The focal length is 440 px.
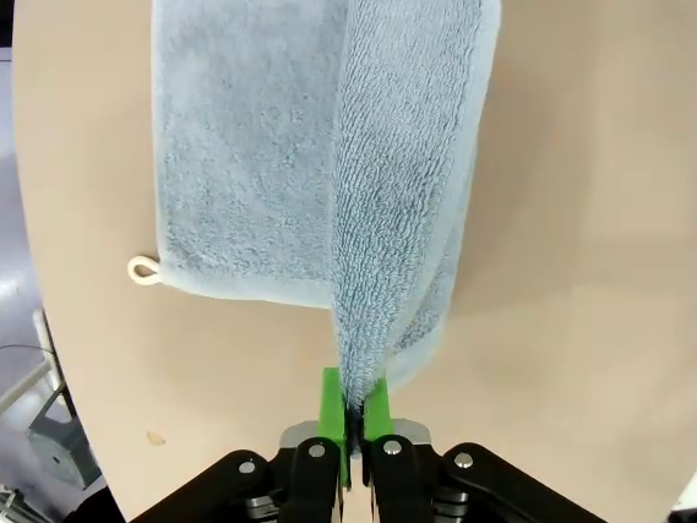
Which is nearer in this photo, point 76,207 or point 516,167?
point 516,167

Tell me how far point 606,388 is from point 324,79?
27.0 cm

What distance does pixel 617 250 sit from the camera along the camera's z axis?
0.230 meters

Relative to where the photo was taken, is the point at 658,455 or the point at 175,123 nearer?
the point at 175,123

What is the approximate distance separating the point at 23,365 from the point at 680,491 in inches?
96.78

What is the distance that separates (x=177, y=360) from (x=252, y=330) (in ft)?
0.255

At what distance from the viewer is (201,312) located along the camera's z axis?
299 mm

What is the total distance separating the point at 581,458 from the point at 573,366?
0.302 ft

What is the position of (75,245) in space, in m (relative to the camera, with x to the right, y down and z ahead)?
(-0.213, -0.014, 0.302)

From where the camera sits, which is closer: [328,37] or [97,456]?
[328,37]

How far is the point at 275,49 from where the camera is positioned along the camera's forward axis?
0.227 m

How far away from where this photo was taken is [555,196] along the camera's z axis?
22.8 centimetres

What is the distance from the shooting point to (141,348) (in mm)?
324

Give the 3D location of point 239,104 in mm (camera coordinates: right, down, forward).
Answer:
(-63, -91, 242)

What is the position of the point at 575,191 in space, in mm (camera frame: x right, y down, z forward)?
(126, -40, 225)

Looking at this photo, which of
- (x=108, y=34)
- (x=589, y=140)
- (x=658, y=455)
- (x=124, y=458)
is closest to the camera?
(x=589, y=140)

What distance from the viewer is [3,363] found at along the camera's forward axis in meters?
1.816

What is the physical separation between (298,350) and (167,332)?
104 millimetres

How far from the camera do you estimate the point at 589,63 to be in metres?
0.198

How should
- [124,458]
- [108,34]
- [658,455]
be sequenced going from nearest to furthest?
[108,34], [658,455], [124,458]

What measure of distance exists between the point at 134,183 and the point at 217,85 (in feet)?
0.297

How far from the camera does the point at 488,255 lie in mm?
248

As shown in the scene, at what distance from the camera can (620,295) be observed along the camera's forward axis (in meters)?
0.239
